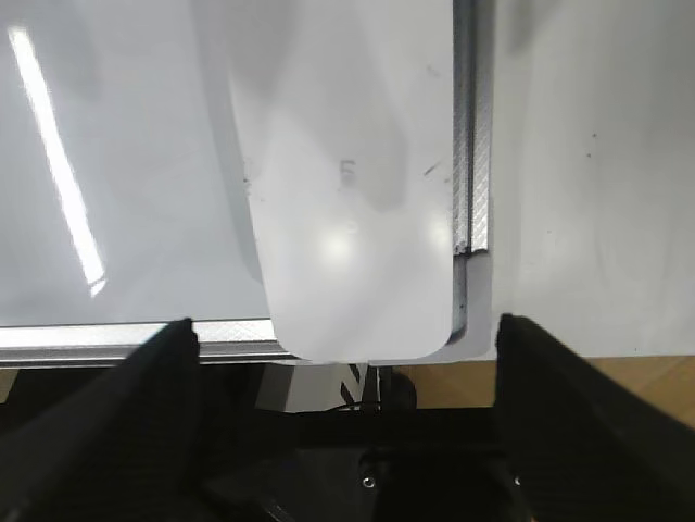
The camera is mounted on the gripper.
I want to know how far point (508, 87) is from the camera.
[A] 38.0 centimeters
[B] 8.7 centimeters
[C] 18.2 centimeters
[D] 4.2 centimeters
C

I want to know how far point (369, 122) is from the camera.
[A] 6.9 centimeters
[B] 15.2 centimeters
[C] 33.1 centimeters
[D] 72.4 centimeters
B

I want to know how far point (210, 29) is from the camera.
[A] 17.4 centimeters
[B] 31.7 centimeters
A

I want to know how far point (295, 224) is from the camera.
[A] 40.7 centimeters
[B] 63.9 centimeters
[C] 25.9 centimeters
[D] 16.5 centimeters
D

